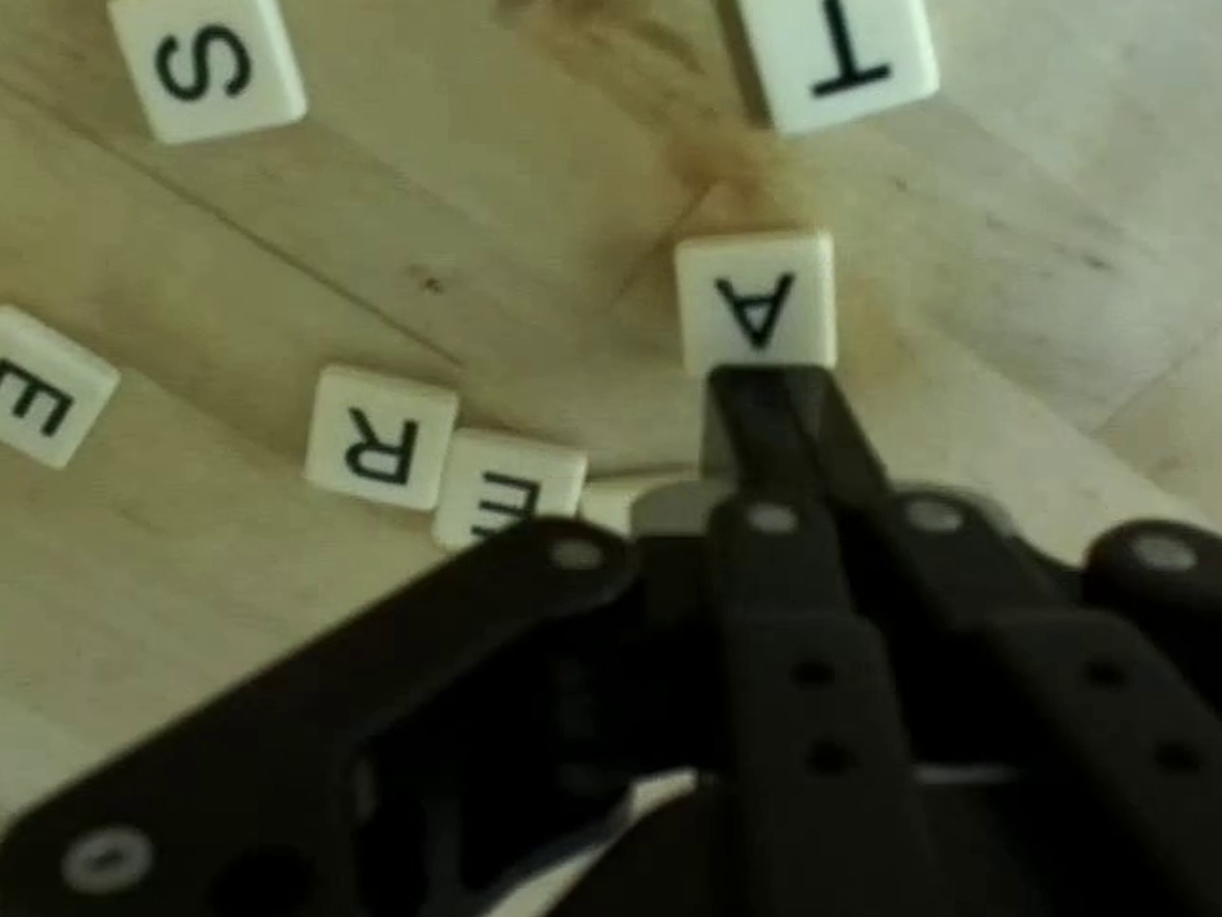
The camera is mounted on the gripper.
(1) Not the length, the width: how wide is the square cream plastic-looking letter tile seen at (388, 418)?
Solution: 1.9 centimetres
